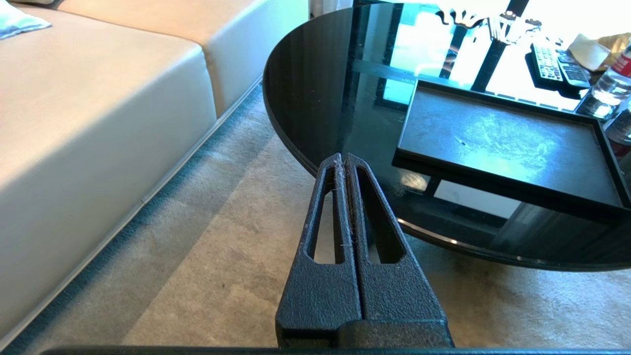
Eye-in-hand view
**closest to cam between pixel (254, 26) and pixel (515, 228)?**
Pretty sure it's pixel (515, 228).

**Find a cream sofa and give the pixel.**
(98, 98)

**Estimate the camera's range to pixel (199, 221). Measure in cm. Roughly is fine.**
I'd estimate 98cm.

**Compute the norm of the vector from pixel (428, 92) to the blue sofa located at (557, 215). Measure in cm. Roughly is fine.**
I don't see the blue sofa anywhere in the frame.

